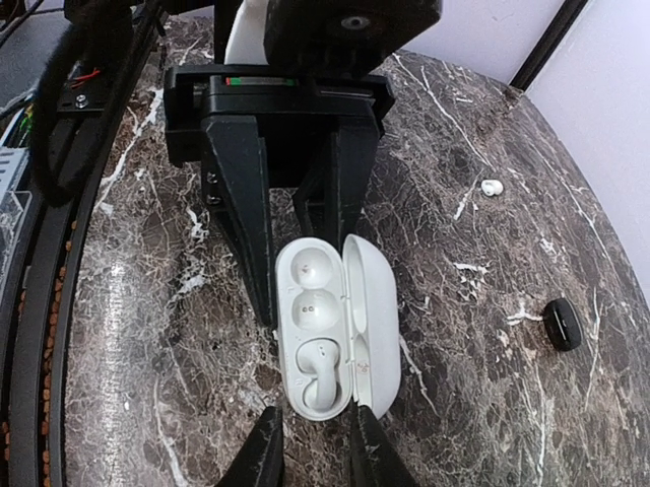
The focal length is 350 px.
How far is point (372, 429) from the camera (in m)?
0.077
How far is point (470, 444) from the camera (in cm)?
20.7
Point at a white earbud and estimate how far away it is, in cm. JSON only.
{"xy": [317, 357], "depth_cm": 11.5}
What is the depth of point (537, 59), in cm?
57.0
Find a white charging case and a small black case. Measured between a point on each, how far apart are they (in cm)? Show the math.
White charging case: pixel (332, 298), depth ≈ 12.0 cm
Small black case: pixel (563, 330), depth ≈ 26.2 cm
Difference across the image ≈ 23.3 cm
Depth difference = 26.2 − 12.0 = 14.2 cm
Total distance = √(difference across the image² + depth difference²) = √(23.3² + 14.2²) = 27.3 cm
